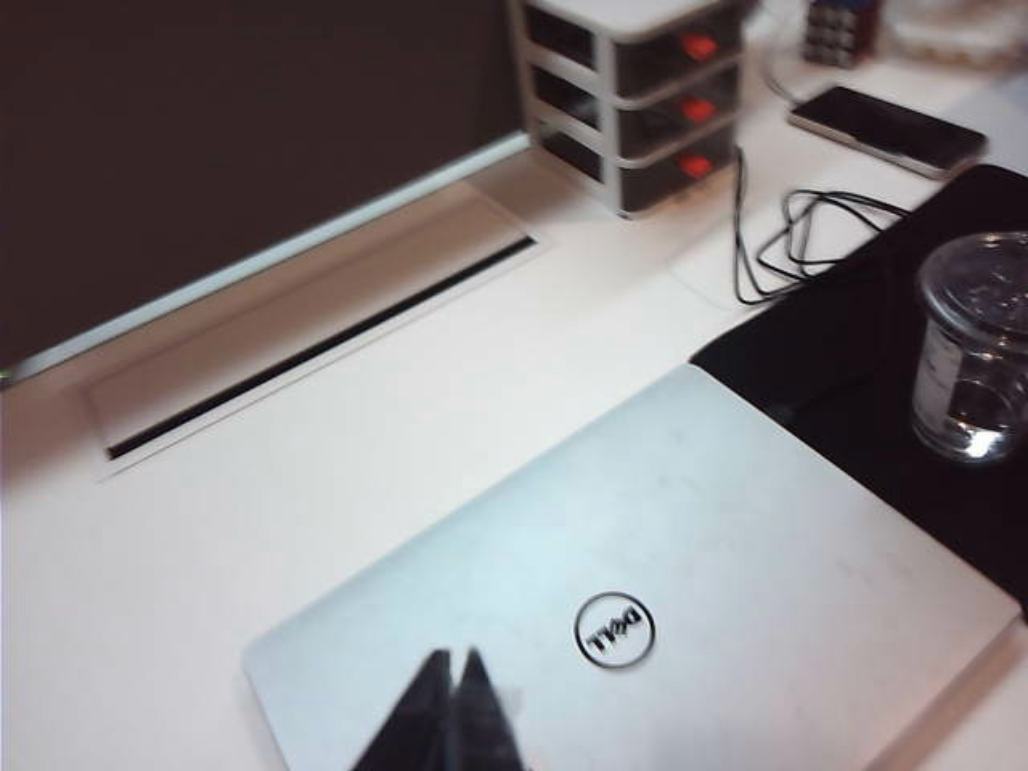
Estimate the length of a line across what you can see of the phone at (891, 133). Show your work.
Real size ~ 16.5 cm
Endpoints: (802, 104), (974, 161)
Apparent size = sqrt((974 - 802)**2 + (161 - 104)**2) = 181 px
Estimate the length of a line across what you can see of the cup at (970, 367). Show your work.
Real size ~ 12.6 cm
Endpoints: (970, 236), (970, 461)
Apparent size = 461 - 236 = 225 px
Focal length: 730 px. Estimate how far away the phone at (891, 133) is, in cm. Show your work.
Depth = focal length * real size / apparent size = 730 * 16.5 / 181 = 66.5 cm
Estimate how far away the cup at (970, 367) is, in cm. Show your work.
Depth = focal length * real size / apparent size = 730 * 12.6 / 225 = 40.9 cm
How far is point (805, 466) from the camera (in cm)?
42.0
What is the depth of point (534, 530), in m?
0.411
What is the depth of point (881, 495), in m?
0.415
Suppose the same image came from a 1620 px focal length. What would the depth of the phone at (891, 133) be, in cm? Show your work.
Depth = focal length * real size / apparent size = 1620 * 16.5 / 181 = 147.7 cm
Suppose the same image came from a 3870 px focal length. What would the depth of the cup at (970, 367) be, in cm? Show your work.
Depth = focal length * real size / apparent size = 3870 * 12.6 / 225 = 216.7 cm
